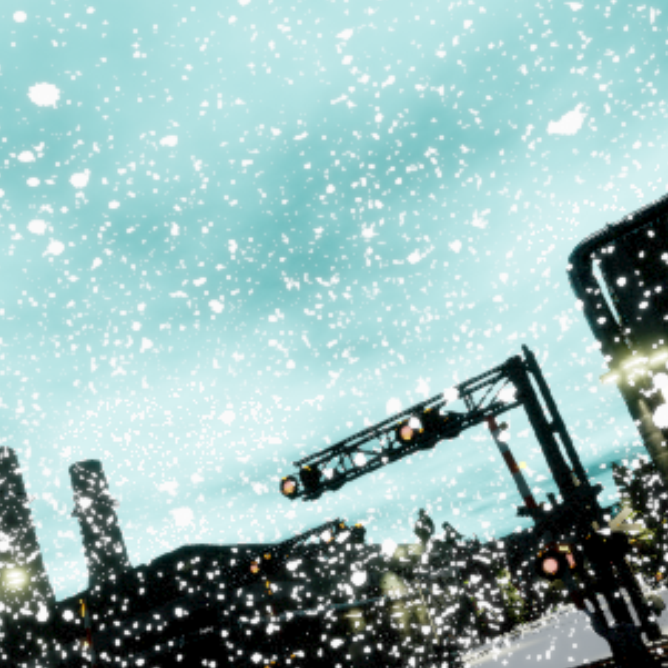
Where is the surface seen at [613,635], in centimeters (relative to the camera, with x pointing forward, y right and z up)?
(1559, 642, -703)

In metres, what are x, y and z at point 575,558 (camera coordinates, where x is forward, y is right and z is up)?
(16.69, 5.82, -5.54)

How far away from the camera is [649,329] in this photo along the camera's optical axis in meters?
28.5

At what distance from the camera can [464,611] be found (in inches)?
2713

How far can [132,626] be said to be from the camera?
1424 inches

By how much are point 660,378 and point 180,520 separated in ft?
16.8

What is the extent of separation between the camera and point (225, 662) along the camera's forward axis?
3339cm

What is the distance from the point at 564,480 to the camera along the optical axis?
1848 cm

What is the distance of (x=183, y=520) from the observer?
572cm

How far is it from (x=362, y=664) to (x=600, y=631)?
115 feet

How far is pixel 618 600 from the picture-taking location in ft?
56.0

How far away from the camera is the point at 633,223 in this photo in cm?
3091

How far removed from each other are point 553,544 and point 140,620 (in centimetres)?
2694

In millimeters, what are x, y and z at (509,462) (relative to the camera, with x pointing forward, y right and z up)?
(18105, 4456, -3472)

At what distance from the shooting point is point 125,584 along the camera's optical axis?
121 ft
